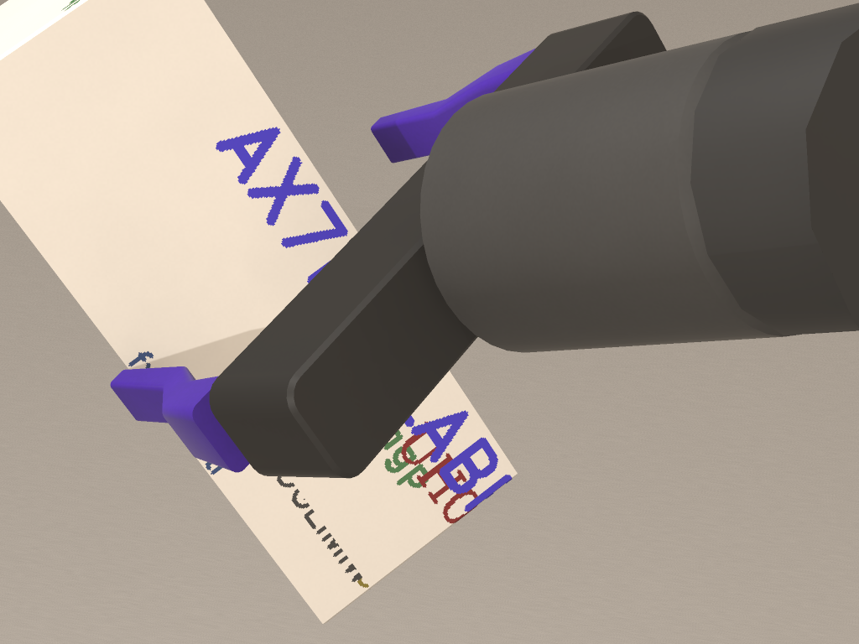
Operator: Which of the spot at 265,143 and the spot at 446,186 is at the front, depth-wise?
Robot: That would be the spot at 446,186.
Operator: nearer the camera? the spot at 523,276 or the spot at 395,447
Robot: The spot at 523,276 is closest.
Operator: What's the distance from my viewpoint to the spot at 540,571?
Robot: It's roughly 1629 millimetres from the lens.
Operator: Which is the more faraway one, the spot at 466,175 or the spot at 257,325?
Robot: I think the spot at 257,325.
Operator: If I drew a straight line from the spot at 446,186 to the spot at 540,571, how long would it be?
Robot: approx 1332 millimetres
